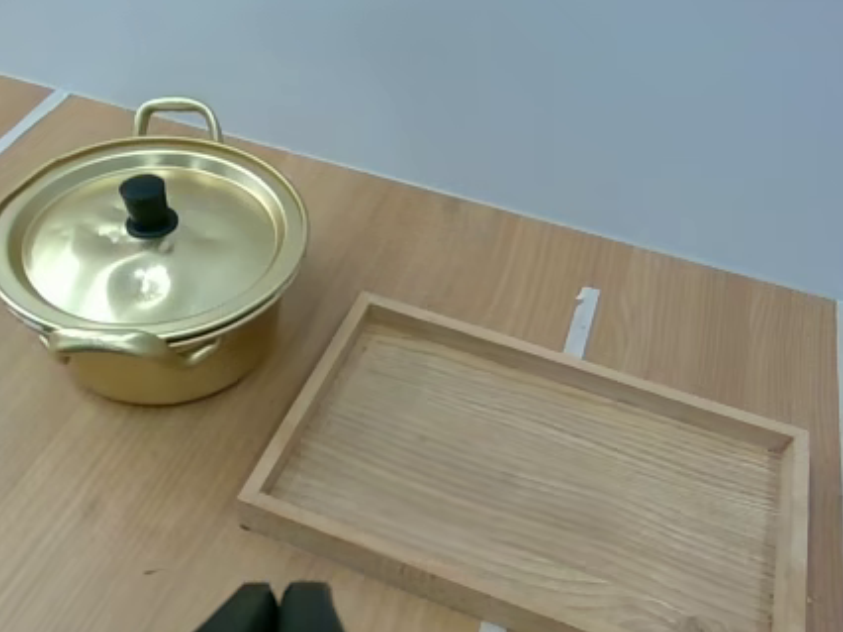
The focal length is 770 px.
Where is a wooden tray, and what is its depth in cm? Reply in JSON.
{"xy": [616, 518], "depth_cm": 38.6}
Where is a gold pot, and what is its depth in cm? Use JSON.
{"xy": [147, 250], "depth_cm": 39.3}
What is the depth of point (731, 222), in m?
0.502
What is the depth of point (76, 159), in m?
0.445
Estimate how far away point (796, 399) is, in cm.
45.5
